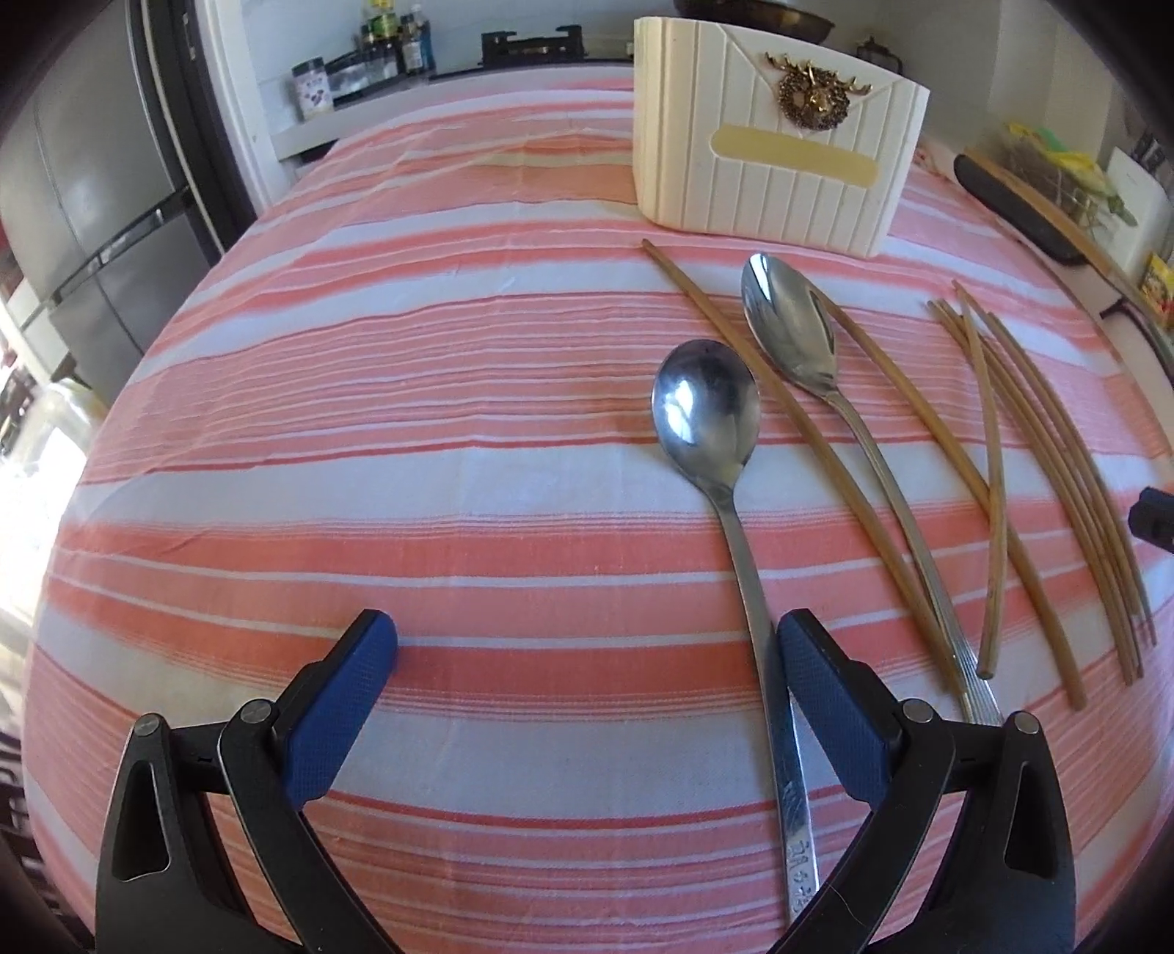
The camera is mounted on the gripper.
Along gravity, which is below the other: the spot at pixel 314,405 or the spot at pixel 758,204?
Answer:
The spot at pixel 314,405.
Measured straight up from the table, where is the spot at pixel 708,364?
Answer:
About 0.9 inches.
